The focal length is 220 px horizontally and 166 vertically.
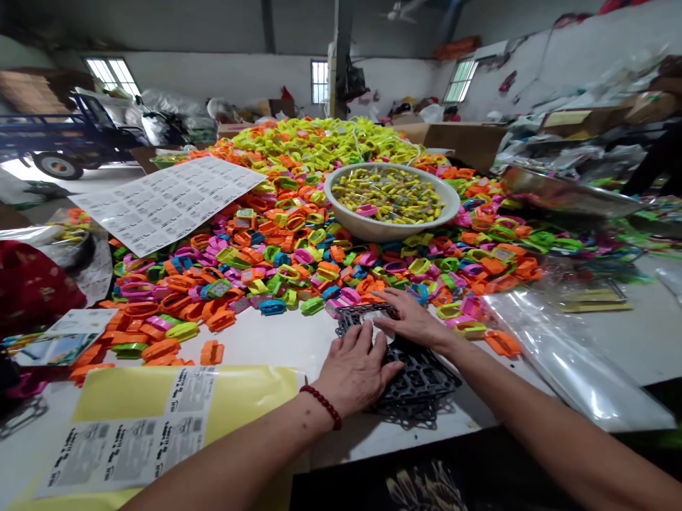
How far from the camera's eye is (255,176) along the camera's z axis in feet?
1.99

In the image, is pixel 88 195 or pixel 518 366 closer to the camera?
pixel 518 366

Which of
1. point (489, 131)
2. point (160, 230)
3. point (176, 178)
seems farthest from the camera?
point (489, 131)

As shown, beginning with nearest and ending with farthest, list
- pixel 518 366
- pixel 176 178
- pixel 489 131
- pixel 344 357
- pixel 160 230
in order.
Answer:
pixel 344 357, pixel 518 366, pixel 160 230, pixel 176 178, pixel 489 131

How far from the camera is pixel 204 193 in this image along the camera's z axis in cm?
57.3

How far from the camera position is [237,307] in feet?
1.59

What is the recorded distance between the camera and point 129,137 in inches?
140.67

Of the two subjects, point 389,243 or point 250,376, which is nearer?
point 250,376

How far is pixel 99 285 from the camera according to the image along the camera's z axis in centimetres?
49.0

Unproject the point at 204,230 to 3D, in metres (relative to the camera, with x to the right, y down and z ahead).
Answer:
(-0.366, -0.090, 0.564)

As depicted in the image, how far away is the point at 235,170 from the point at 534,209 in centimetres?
86.6

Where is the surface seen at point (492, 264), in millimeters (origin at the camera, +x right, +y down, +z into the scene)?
(353, 30, 575)

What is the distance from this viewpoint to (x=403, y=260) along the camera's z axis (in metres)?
0.61

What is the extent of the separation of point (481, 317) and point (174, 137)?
5.54m

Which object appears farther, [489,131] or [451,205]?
[489,131]

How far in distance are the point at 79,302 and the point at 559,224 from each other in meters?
1.26

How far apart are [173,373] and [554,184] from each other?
0.96 m

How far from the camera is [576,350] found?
42.9 cm

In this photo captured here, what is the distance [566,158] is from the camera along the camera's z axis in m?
2.69

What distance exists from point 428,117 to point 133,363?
3.51m

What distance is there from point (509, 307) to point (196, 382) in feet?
1.99

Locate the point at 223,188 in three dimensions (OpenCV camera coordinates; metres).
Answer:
(-0.321, -0.242, 0.578)

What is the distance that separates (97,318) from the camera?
1.329 feet
